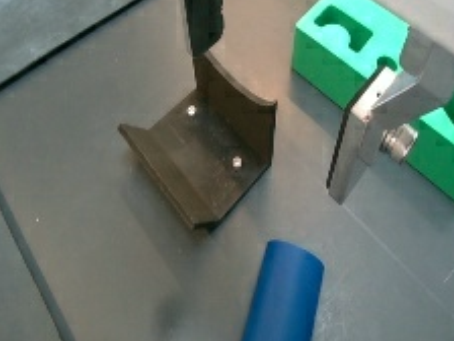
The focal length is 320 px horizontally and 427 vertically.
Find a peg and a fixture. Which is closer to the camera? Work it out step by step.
Peg: pixel (280, 325), depth ≈ 23.9 cm
Fixture: pixel (201, 157), depth ≈ 33.9 cm
Comparison: 23.9 < 33.9
Closer: peg
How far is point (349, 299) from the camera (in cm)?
28.3
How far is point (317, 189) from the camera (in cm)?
33.2
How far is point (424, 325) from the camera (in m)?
0.273
